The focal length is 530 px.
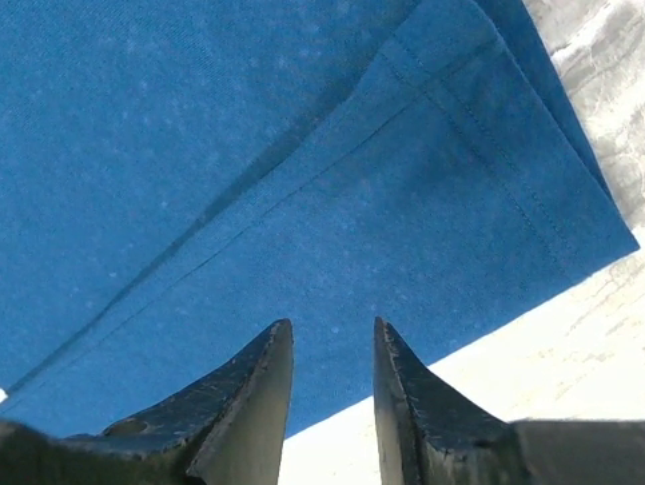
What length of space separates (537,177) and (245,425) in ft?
0.434

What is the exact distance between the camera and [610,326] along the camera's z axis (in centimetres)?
20.3

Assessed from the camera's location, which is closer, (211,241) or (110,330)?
(211,241)

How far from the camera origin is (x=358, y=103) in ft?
0.578

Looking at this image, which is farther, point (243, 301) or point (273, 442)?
point (243, 301)

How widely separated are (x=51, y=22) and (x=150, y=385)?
149 millimetres

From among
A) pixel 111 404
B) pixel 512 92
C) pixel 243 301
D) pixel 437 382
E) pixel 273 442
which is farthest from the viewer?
pixel 111 404

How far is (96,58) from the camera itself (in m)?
0.180

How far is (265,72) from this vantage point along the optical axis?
0.176 m

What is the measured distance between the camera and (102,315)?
0.224m

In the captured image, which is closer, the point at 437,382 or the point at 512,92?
the point at 437,382

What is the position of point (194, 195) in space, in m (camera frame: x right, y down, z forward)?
(-0.047, -0.017, 0.197)

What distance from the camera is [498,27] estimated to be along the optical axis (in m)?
0.161

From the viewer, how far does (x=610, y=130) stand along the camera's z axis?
172mm

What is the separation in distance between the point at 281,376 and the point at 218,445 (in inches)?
2.33

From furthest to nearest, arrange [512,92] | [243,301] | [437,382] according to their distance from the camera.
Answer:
[243,301], [512,92], [437,382]

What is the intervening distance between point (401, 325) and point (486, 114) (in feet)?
0.288

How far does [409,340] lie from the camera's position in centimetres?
21.2

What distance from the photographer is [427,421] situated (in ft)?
0.252

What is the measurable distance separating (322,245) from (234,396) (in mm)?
112

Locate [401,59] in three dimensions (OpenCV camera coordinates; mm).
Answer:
(25, -57, 166)

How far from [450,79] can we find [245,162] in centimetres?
7.5

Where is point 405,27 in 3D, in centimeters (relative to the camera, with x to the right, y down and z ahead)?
(2.5, -6.6, 16.2)
